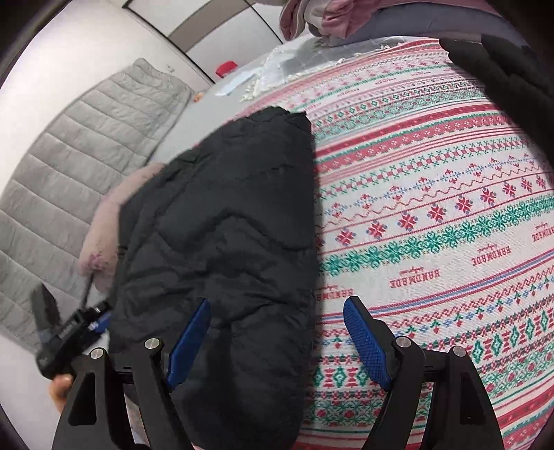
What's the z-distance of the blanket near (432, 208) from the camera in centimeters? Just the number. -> 14.2
